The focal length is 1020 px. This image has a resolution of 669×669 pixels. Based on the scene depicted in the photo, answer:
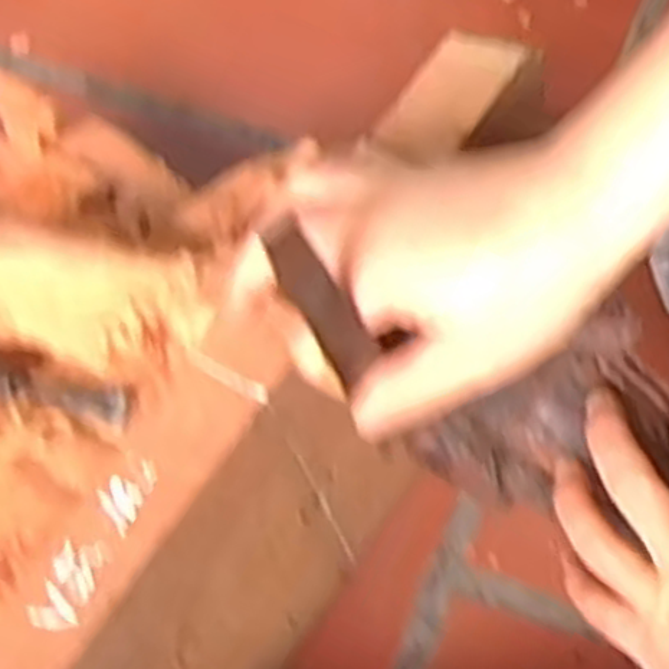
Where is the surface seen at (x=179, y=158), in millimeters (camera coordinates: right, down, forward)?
(-115, -131, 779)

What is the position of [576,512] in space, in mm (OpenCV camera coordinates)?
(96, 71, 397)

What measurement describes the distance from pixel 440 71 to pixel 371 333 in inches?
7.99

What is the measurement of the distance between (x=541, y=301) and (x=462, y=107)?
0.193m

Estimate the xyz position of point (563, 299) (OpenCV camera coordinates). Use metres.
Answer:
(0.071, -0.011, 0.313)

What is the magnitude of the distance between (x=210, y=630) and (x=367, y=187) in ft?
0.758

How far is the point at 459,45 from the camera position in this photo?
0.497 metres

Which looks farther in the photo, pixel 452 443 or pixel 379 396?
pixel 452 443

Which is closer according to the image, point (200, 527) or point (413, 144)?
point (200, 527)

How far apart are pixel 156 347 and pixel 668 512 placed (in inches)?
9.73

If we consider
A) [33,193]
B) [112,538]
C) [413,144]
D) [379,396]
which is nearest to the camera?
[379,396]

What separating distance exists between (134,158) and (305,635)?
30.1 centimetres

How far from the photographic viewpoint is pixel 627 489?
38.4cm

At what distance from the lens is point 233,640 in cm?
49.8

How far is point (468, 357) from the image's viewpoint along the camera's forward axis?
13.04 inches

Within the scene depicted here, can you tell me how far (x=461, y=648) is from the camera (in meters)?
0.572

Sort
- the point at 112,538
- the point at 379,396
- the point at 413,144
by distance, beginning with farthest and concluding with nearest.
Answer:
the point at 413,144 > the point at 112,538 > the point at 379,396

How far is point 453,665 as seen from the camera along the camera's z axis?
1.847 feet

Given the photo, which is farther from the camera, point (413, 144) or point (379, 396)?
point (413, 144)

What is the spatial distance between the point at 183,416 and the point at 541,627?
278 millimetres

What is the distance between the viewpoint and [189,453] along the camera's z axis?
41.0cm

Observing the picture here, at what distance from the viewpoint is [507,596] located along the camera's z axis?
23.42 inches

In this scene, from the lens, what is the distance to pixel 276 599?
52.2 cm
